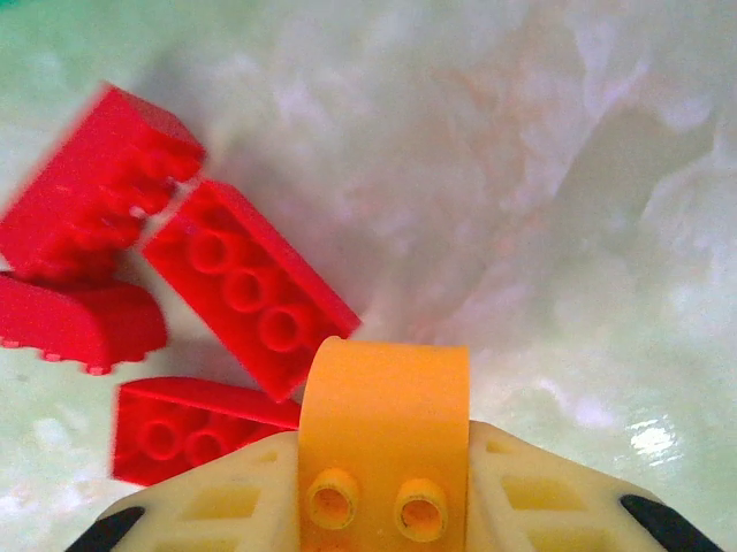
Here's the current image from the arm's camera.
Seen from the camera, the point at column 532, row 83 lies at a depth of 13.6 centimetres.
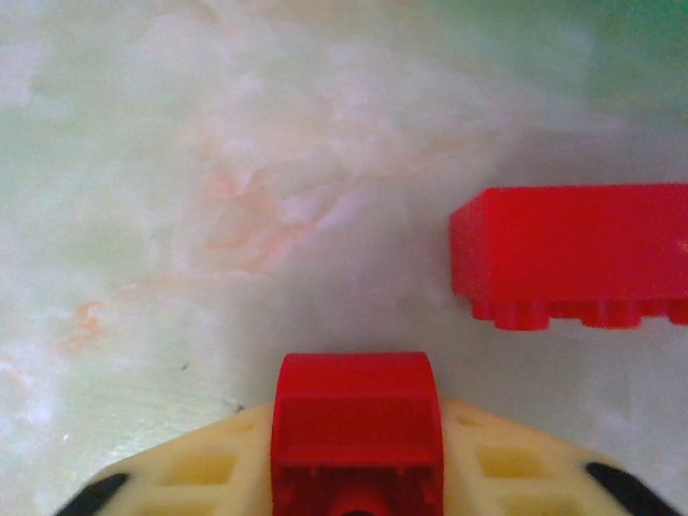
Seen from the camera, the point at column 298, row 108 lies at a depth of 10.3 centimetres.
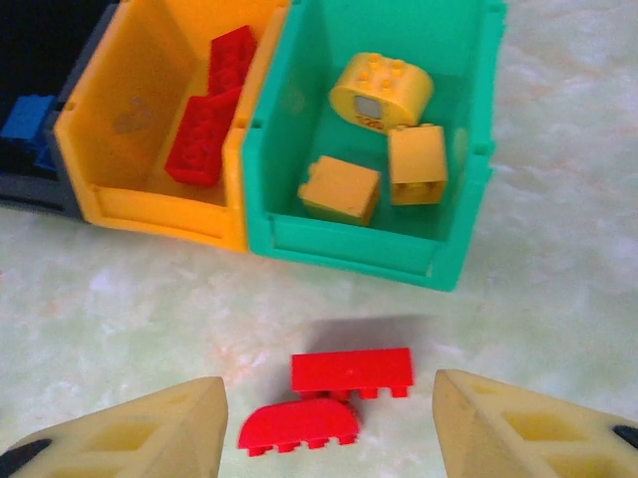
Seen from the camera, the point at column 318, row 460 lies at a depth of 21.7 centimetres.
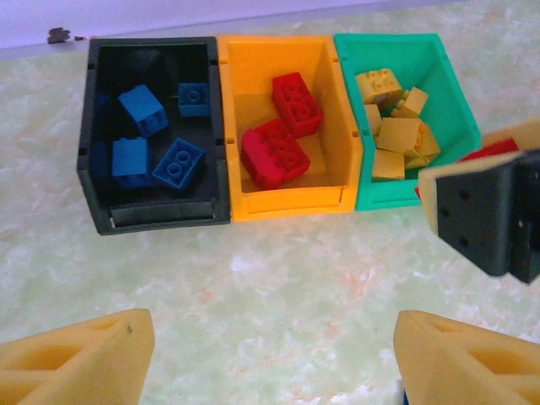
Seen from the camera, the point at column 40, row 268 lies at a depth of 30.8 centimetres.
